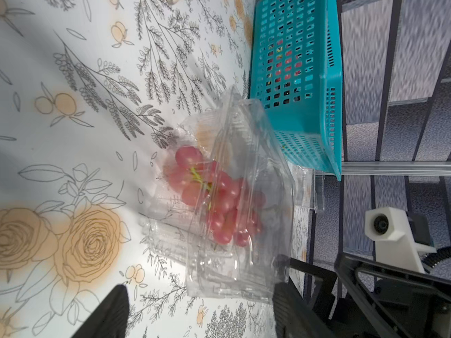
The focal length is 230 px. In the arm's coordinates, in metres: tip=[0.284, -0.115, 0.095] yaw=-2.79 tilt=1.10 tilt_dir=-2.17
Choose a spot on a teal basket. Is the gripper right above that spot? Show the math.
Teal basket: pixel (295, 55)
Going straight down, the gripper lands at: (88, 259)
Gap right in the picture ~ 0.223 m
Gap up in the picture ~ 0.192 m
Picture right, in the arm's axes = (cos(yaw), sin(yaw)) = (cos(-2.79), sin(-2.79)) = (-0.939, -0.344)
Picture up, in the arm's axes = (-sin(yaw), cos(yaw)) = (0.344, -0.939)
Move = gap right * picture right + gap up * picture up = 0.223 * (-0.939, -0.344) + 0.192 * (0.344, -0.939) = (-0.143, -0.257) m
Goal = tip + move = (0.284, -0.115) + (-0.143, -0.257) = (0.141, -0.372) m
Length of the move = sqrt((-0.143)**2 + (-0.257)**2) = 0.294 m
Lined up (within 0.02 m)? 0.294 >= 0.02, so no
